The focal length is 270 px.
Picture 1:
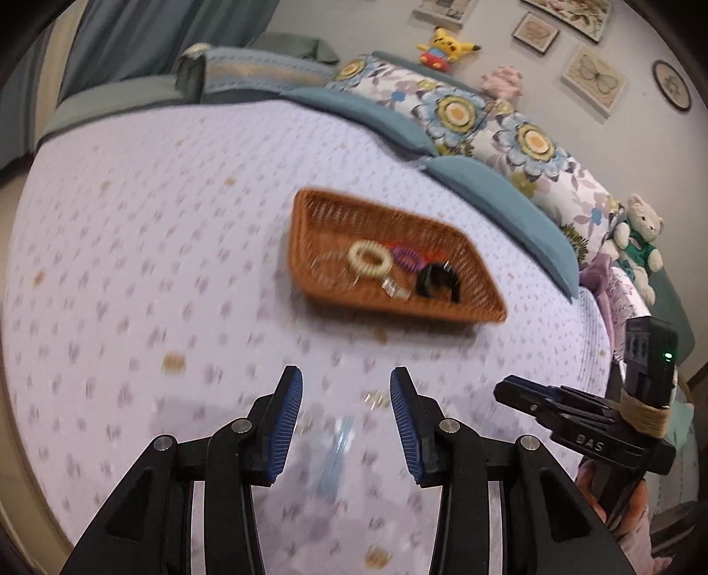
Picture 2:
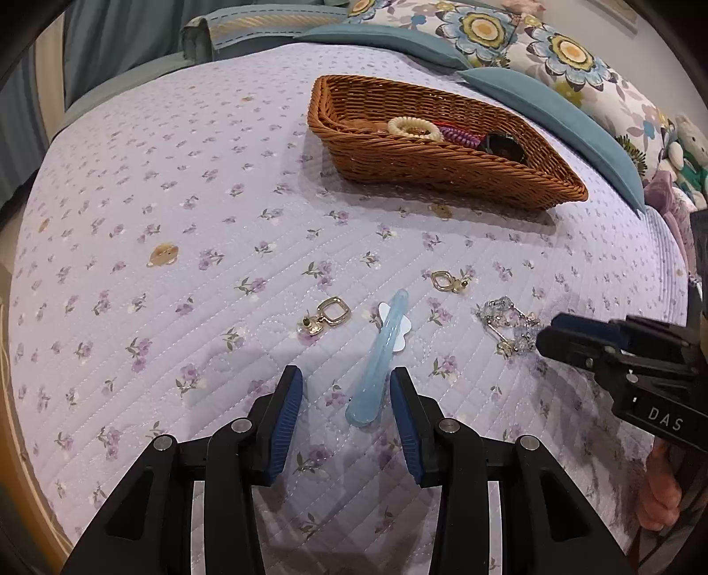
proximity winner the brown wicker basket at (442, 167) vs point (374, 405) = point (374, 405)
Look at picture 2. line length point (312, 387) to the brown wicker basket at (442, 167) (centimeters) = 18.7
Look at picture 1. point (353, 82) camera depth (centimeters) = 92.1
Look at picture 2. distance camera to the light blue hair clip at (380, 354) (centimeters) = 13.7
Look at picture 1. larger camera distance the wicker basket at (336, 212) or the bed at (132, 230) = wicker basket
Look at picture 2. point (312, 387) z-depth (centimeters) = 12.3
